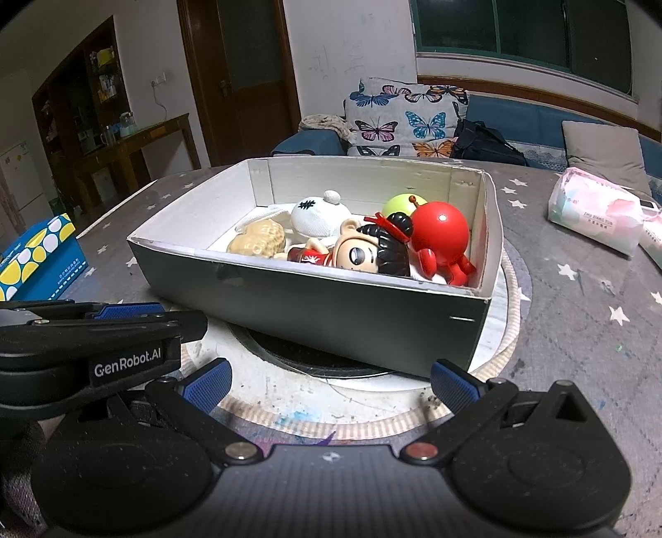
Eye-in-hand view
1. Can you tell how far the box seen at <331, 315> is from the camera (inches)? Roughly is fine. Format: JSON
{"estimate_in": 7}
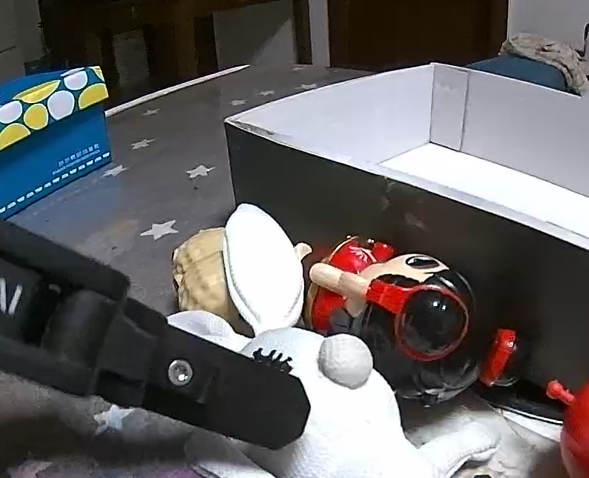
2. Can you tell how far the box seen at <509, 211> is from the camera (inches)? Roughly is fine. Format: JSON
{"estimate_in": 7}
